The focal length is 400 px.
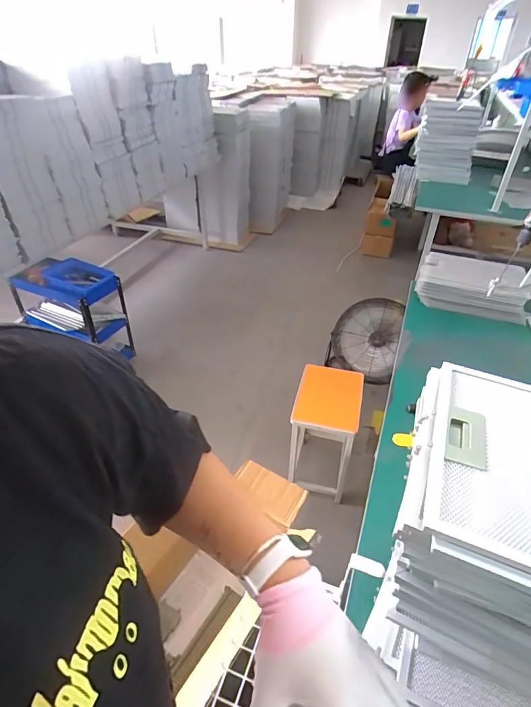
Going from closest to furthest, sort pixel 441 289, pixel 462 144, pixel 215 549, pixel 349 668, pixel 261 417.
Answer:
pixel 349 668, pixel 215 549, pixel 441 289, pixel 261 417, pixel 462 144

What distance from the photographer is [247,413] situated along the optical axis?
2088 mm

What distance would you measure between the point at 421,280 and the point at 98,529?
1427 mm

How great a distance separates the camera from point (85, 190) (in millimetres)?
1965

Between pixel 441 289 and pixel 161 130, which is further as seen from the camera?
pixel 161 130

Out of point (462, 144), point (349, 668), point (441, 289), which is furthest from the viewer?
point (462, 144)

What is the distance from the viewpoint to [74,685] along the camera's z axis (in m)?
0.203

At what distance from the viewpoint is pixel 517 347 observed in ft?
4.228

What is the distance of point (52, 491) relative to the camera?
21.9 centimetres

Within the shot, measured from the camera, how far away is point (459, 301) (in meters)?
1.394

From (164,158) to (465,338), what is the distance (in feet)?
6.940

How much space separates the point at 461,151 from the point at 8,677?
2829mm

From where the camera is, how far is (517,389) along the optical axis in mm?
509

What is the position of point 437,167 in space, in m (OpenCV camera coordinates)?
(1.042, -1.124, 2.445)

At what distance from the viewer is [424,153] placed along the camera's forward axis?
2.400 meters

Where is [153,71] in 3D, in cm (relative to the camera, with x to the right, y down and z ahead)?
(-64.8, -163.2, 233.2)

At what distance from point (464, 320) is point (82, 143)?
6.170ft

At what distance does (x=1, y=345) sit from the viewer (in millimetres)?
223

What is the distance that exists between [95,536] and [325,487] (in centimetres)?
149.2

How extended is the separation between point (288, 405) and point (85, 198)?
1.425m

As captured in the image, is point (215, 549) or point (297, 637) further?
point (215, 549)

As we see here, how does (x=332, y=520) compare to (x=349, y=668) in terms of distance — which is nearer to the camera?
(x=349, y=668)

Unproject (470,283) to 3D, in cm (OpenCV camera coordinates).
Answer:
(67.7, -23.3, 133.7)
